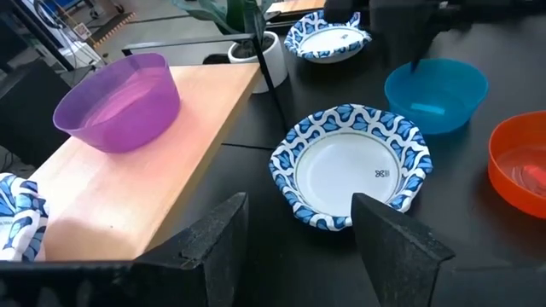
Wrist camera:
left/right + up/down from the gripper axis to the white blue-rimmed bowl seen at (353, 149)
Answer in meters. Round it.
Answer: right 0.09 m, down 0.06 m
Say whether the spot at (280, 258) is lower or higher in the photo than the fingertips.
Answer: lower
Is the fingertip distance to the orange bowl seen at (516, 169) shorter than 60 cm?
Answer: yes
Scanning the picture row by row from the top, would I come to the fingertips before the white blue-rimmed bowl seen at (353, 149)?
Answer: no
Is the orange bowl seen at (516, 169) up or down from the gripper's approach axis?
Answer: down
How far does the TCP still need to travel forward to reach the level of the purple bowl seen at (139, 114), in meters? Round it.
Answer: 0.14 m
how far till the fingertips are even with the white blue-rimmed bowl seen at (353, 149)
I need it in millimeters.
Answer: 260 mm
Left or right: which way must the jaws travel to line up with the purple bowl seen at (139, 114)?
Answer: left
